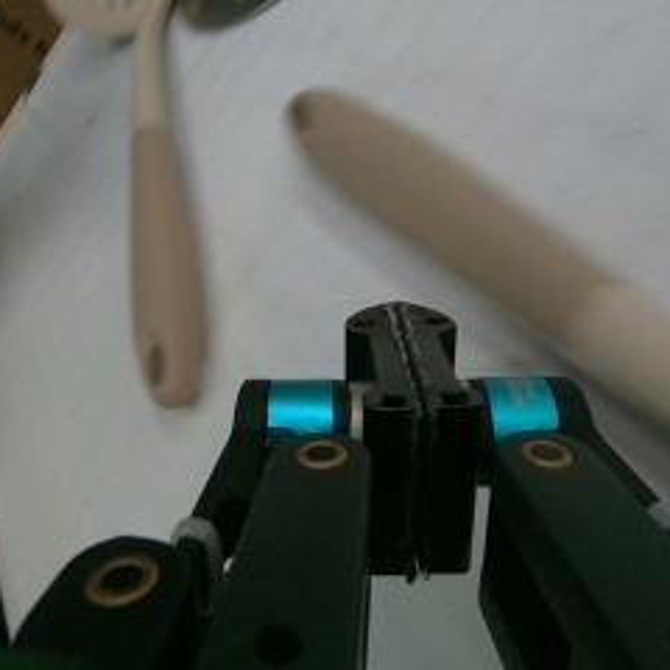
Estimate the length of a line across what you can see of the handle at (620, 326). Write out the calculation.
Real span ~ 1.6 cm
Edge pixels: (589, 372), (642, 296)
Span in the image = sqrt((642 - 589)**2 + (372 - 296)**2) = 93 px
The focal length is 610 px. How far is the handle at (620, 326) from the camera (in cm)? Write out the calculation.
Distance = focal length * real span / span in the image = 610 * 1.6 / 93 = 10.5 cm
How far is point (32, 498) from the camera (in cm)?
22.4
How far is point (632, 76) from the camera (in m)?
0.131
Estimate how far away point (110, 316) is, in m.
0.234
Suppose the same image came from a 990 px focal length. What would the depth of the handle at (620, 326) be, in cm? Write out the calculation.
Distance = focal length * real span / span in the image = 990 * 1.6 / 93 = 17.0 cm
